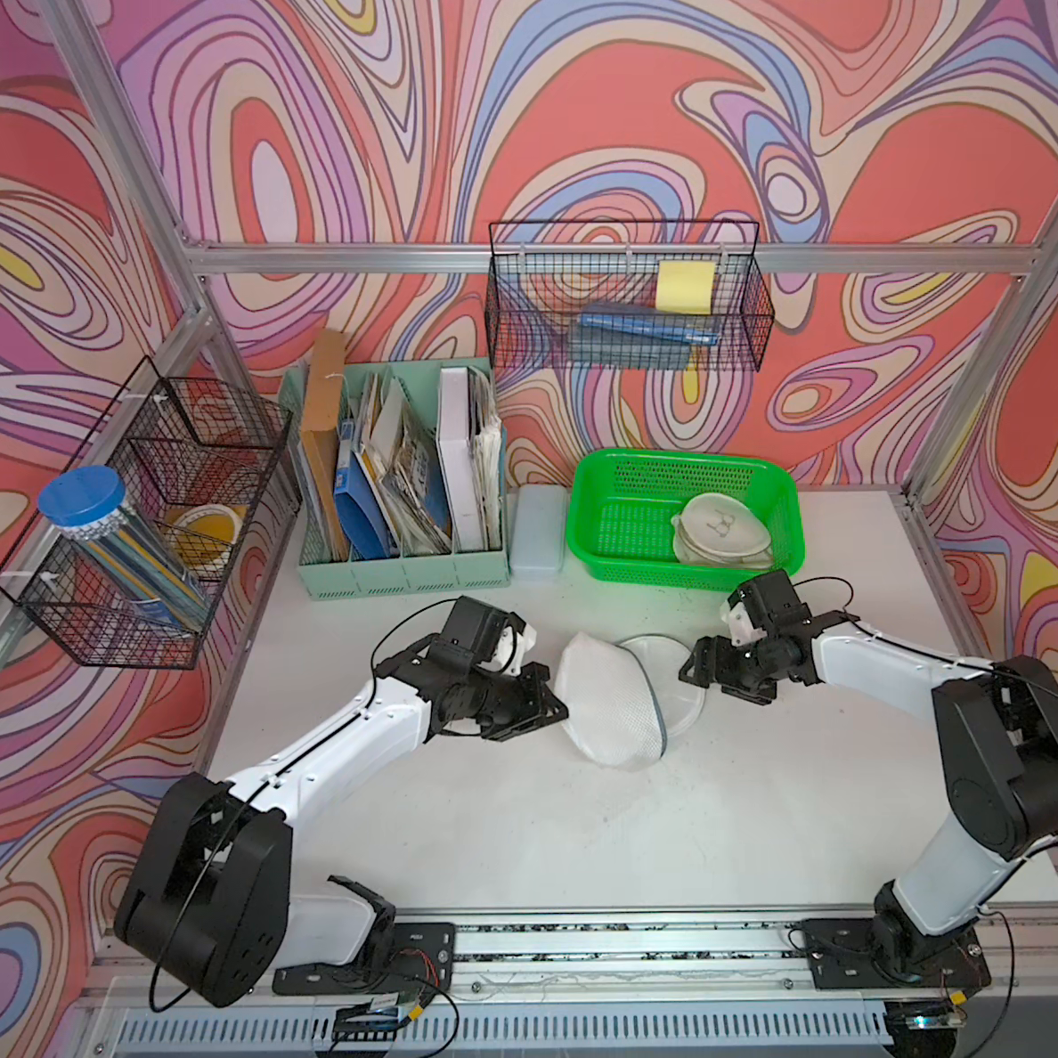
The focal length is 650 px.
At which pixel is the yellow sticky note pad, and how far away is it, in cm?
(680, 288), 90.6 cm
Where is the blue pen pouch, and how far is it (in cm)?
(656, 328), 90.4 cm
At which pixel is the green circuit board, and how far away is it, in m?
(377, 1020), 0.728 m
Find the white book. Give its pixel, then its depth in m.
(467, 430), 0.940 m
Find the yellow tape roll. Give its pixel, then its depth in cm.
(205, 537), 71.4 cm
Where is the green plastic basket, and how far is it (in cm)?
(622, 504), 120.1 cm
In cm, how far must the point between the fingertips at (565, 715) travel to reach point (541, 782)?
12.2
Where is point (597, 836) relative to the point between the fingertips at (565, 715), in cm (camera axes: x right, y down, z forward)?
4.1, 15.7, 0.7
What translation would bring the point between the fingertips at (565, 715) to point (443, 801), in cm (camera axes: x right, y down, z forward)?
-16.1, 12.2, 3.1
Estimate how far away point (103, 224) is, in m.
0.778
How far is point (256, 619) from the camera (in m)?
1.084
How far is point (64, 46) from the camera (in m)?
0.708
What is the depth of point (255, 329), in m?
1.006
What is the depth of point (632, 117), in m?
0.810
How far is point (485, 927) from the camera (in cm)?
78.1
